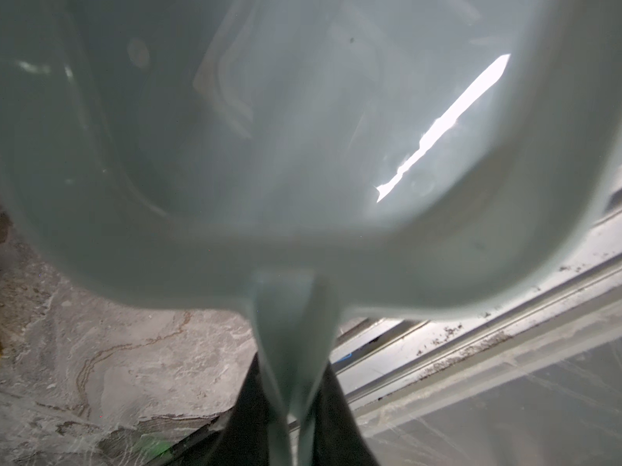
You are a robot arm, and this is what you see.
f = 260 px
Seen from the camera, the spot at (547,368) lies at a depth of 6.1 in.
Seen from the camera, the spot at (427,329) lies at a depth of 5.7 in.
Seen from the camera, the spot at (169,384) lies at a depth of 7.4 in.
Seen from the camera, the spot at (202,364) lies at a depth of 6.8 in.
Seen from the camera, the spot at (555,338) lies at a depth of 5.6 in.
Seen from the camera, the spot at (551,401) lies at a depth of 6.8 in.
